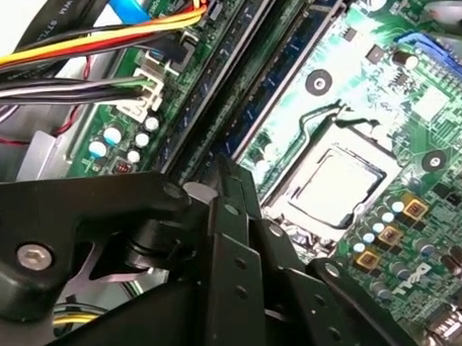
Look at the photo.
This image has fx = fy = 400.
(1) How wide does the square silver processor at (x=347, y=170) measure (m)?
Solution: 0.054 metres
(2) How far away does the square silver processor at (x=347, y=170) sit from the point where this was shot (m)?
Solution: 0.194 metres
